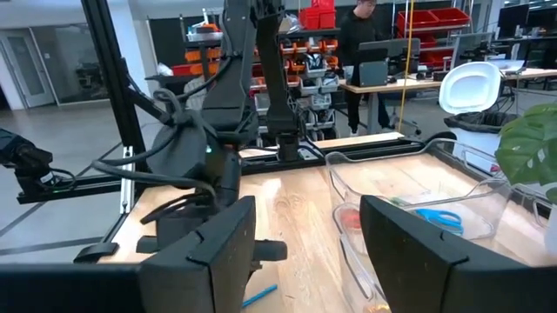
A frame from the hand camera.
To face the blue scissors head-on, the hand should translate two hundred fifty-five millimetres right and one hundred ninety-six millimetres down.
Looking down the gripper's axis, the fingertips are behind the blue scissors by two hundred eighty-nine millimetres.
